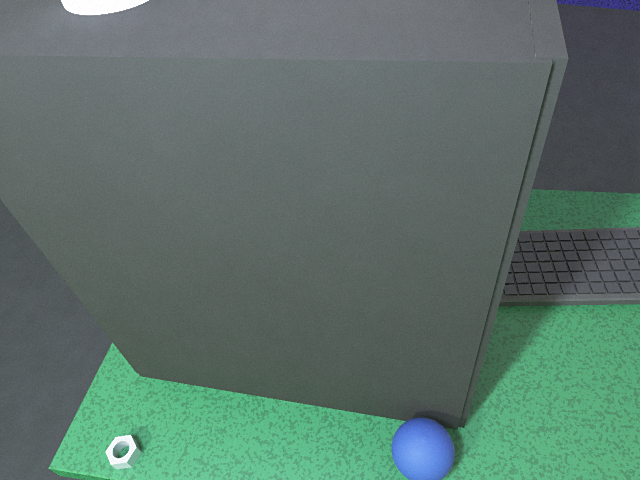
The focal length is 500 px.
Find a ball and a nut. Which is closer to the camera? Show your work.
Ball: at (423, 449), depth ≈ 51.0 cm
Nut: at (117, 448), depth ≈ 60.2 cm
Compare the depths: 51.0 < 60.2
Closer: ball
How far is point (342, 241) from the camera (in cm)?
37.8
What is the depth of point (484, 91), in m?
0.264
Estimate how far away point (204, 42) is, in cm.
29.9
